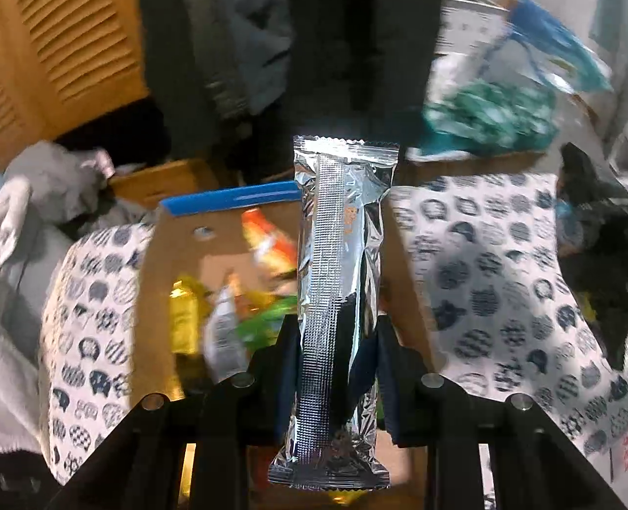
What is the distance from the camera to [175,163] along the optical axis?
683mm

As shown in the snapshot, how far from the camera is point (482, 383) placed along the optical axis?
0.806ft

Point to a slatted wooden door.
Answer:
[55,31]

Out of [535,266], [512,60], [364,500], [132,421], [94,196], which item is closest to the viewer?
[132,421]

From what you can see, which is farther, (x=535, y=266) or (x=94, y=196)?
(x=94, y=196)

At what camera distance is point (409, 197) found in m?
0.360

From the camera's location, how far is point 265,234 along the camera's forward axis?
0.276 metres

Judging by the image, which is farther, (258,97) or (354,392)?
(258,97)

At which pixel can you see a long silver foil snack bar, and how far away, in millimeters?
(337, 307), 115 millimeters

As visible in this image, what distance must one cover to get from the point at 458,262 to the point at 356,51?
0.431 metres

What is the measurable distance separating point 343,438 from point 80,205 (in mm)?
728

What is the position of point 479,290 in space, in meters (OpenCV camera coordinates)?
(0.179, 0.040, 0.292)

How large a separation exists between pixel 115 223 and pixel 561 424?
958 millimetres

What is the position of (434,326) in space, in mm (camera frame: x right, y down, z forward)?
(126, 76, 293)

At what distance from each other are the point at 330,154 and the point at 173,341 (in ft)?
0.722

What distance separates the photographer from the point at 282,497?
0.220 meters

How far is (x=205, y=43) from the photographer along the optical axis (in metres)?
0.369

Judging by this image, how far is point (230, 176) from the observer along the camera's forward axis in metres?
0.820

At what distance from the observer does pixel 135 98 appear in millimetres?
493
